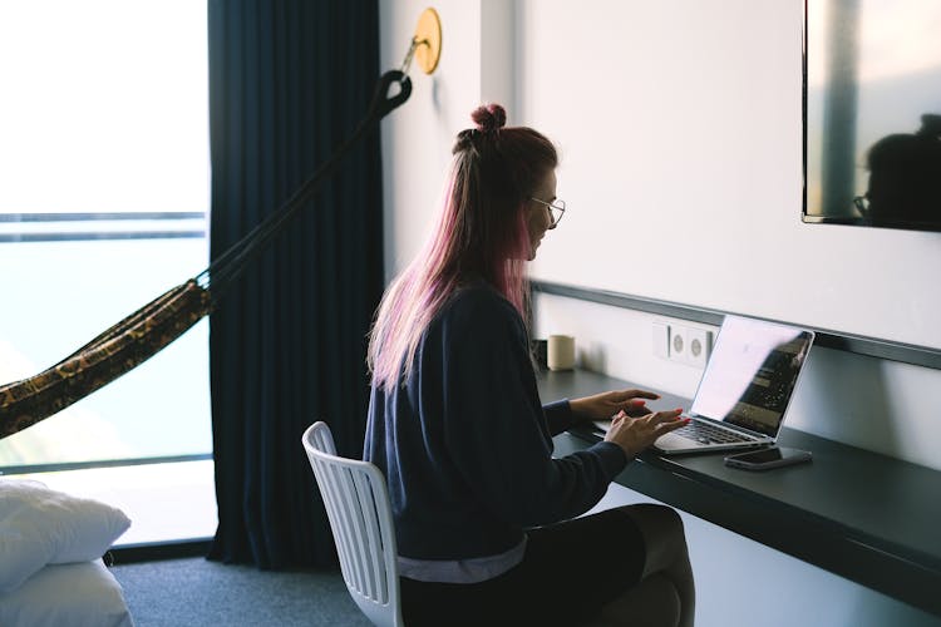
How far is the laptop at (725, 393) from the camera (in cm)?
196.8
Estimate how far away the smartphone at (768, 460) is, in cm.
177.0
